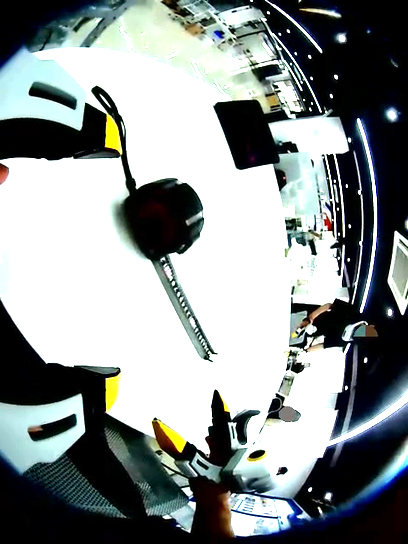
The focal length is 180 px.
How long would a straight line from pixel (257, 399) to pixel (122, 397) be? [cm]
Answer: 87.8 centimeters
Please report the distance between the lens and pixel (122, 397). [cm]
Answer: 18.3 centimeters
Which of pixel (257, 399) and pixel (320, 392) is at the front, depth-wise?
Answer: Pixel (257, 399)
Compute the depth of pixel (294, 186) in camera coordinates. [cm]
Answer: 97.9 centimeters
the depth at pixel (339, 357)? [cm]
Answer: 415.9 centimeters
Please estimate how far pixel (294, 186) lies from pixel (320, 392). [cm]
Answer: 590.0 centimeters
